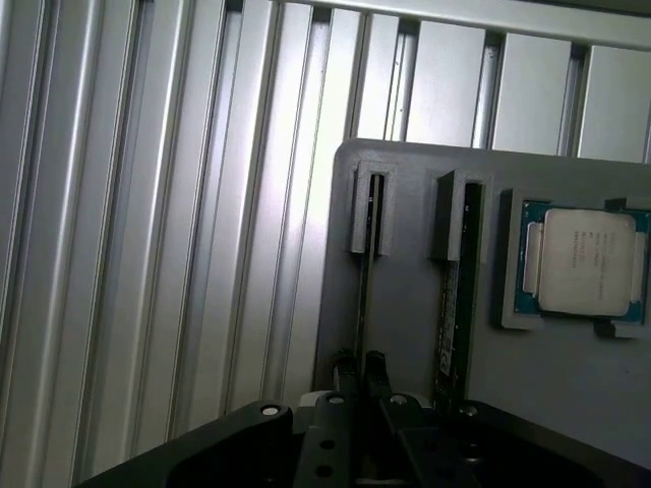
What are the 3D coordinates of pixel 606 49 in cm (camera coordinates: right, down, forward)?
(12.8, -9.1, 18.0)

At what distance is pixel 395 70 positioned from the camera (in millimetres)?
182

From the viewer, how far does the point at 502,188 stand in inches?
6.80

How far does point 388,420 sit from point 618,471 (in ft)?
0.151

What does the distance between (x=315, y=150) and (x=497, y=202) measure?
0.083 meters

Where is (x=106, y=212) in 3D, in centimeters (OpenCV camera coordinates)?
(-9.8, -1.6, 17.9)

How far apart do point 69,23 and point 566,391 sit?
276mm

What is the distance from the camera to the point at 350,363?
0.147 metres

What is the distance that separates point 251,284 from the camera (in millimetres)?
179

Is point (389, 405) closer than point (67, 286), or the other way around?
point (389, 405)

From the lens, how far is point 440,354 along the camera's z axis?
16.9 cm

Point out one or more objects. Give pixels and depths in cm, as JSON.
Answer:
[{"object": "square processor", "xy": [586, 260], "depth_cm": 15.9}, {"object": "ram", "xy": [365, 295], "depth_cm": 15.9}]

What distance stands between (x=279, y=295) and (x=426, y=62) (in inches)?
4.89

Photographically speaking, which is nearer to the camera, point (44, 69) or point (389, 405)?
point (389, 405)

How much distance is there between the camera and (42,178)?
17.9cm

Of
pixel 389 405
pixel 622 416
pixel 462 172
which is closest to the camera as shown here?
pixel 389 405

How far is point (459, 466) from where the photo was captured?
7.5 centimetres

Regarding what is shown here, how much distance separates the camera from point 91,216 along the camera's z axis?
179 millimetres
